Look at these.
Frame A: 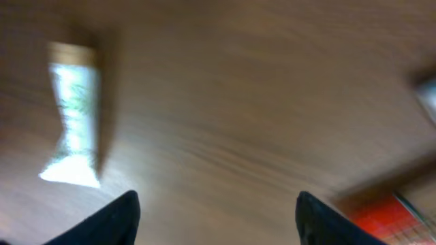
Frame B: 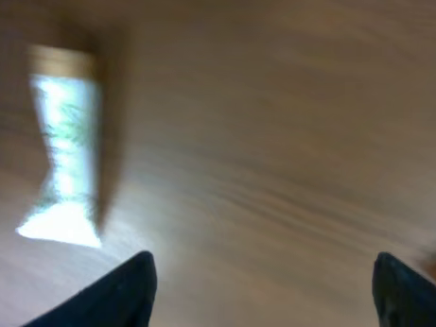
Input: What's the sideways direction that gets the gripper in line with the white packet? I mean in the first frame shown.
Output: Left
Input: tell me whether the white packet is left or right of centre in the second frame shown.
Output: Left
